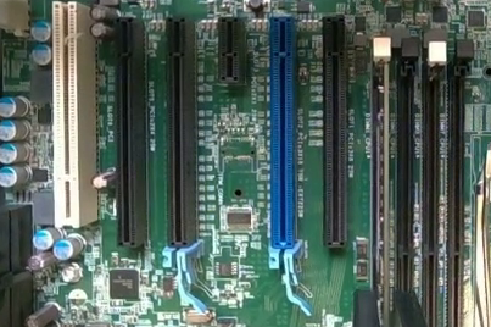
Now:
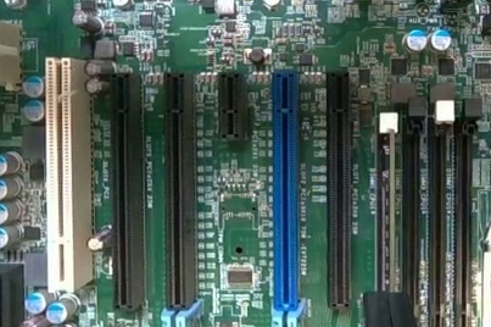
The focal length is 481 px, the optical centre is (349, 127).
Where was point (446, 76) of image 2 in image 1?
[440, 23]
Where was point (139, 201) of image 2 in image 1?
[142, 144]
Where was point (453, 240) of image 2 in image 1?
[447, 184]
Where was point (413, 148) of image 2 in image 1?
[407, 91]
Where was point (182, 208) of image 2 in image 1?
[182, 149]
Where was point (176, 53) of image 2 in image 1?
[177, 1]
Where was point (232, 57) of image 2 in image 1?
[232, 5]
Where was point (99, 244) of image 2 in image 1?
[103, 182]
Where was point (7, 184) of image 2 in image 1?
[16, 126]
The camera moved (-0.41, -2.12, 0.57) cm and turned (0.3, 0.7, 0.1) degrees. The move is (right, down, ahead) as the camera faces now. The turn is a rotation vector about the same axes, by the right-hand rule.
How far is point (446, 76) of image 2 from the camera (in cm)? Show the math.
In image 1: (440, 23)
Lens distortion: small
Corrected for the turn = (440, 23) rotated by (-0.3, -0.7, -0.1) degrees = (434, 26)
Disparity in y = 26 − 76 = -50 px
Pixels from centre = 26 − 127 = -101 px
Depth = (focal length × move down − pixels from centre × move ahead) ÷ disparity = (481 × (-2.12) − (-101) × 0.57) ÷ (-50) = (-1019.72 − (-57.57)) ÷ (-50) = -962.15 ÷ (-50) = 19.2 cm
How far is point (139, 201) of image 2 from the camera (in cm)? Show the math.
In image 1: (142, 144)
Lens distortion: small
Corrected for the turn = (142, 144) rotated by (-0.3, -0.7, -0.1) degrees = (135, 147)
Disparity in y = 147 − 201 = -54 px
Pixels from centre = 147 − 127 = 20 px
Depth = (focal length × move down − pixels from centre × move ahead) ÷ disparity = (481 × (-2.12) − 20 × 0.57) ÷ (-54) = (-1019.72 − 11.4) ÷ (-54) = -1031.12 ÷ (-54) = 19.1 cm
